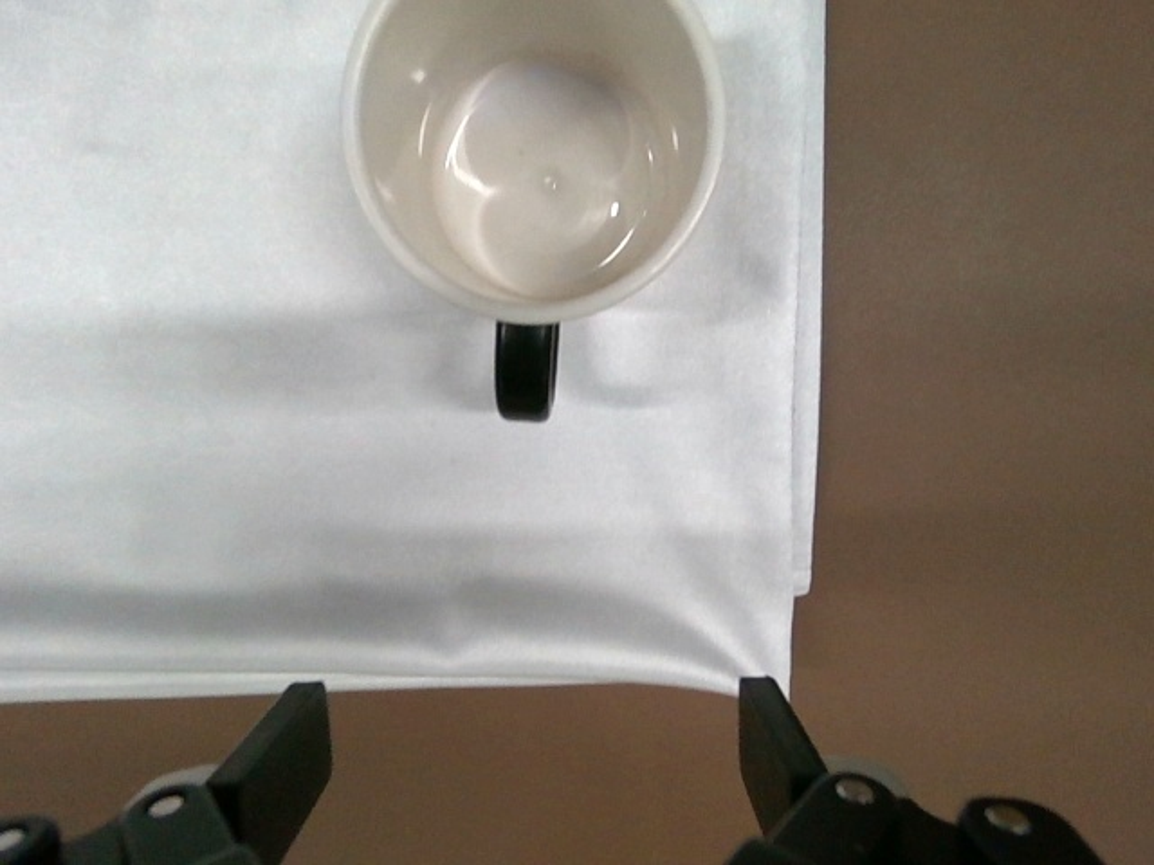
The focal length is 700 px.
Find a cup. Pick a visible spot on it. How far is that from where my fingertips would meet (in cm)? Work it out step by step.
Where the fingertips would meet: at (535, 689), depth ≈ 16.4 cm
Cup: at (534, 139), depth ≈ 25.0 cm
Forward = object depth − fingertip depth = 25.0 − 16.4 = 8.6 cm
Right of the fingertips ≈ -0.6 cm
Down from the fingertips ≈ -16.6 cm
Distance = √(forward² + right² + down²) = √(8.6² + (-0.6)² + (-16.6)²) = 18.7 cm
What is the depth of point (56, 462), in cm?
26.8
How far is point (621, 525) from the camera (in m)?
0.270
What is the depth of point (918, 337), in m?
0.266
